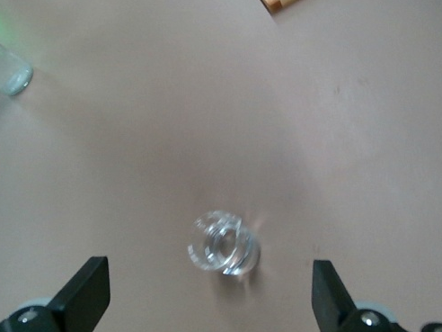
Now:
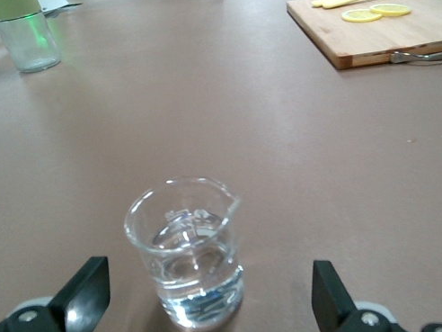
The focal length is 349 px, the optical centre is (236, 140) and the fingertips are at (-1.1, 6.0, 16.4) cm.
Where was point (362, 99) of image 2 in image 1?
[298, 50]
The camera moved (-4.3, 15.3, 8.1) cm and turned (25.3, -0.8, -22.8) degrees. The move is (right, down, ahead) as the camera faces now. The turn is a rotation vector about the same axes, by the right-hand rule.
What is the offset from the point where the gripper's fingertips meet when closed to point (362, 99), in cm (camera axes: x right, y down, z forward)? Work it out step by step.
Match in image 1: (298, 50)
Lens distortion: small
With the camera's turn undone = (298, 50) rotated by (-25.3, 0.8, 22.8) degrees = (302, 235)
Parallax in y = 235 - 99 = 136 px
Pixels from centre = 235 - 140 = 95 px
Depth = (focal length · move down - pixels from centre · move ahead) / parallax = (349 · 15.3 - 95 · 8.1) / 136 = (5339.7 - 769.5) / 136 = 4570.2 / 136 = 33.6 cm
Right of the camera = (x - centre x) · depth / focal length = (362 - 236) · 33.6 / 349 = 12.1 cm
Down from the camera = (y - centre y) · depth / focal length = (99 - 140) · 33.6 / 349 = -3.9 cm
From the fingertips = (right, down, depth) - fingertips = (12.1, -3.9, 33.6) - (-1.1, 6.0, 16.4) = (13.2, -9.9, 17.2) cm
Is that point where the fingertips would close? no
